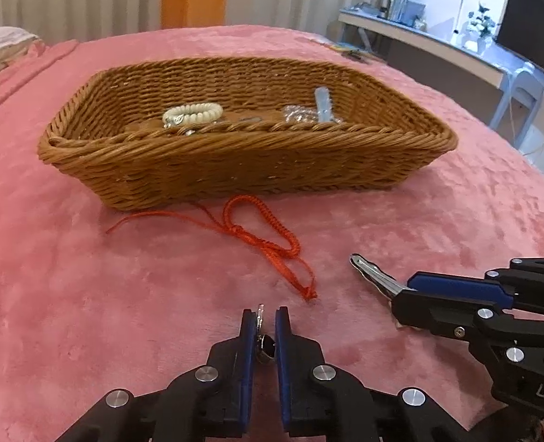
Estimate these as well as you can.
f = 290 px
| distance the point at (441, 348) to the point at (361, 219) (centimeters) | 9.8 |
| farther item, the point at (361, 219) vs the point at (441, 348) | point at (361, 219) |
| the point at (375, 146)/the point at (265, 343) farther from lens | point at (375, 146) |
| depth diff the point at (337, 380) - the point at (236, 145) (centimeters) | -5.6 |
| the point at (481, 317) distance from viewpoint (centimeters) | 8.6 |
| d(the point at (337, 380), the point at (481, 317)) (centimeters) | 6.7 |
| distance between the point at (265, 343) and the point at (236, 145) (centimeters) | 8.7 |
